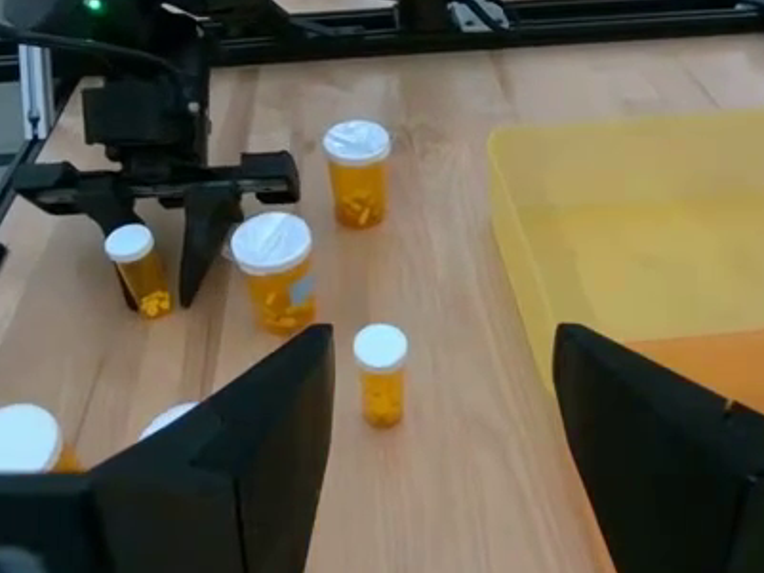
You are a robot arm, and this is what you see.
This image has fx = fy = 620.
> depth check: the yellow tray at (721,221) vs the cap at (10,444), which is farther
The yellow tray
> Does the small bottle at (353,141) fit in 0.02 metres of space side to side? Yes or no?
No
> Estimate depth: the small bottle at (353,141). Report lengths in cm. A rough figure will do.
42 centimetres
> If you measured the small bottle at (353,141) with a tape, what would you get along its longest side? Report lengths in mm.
76 millimetres
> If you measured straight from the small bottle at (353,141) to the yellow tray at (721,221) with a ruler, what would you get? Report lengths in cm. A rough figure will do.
27 centimetres
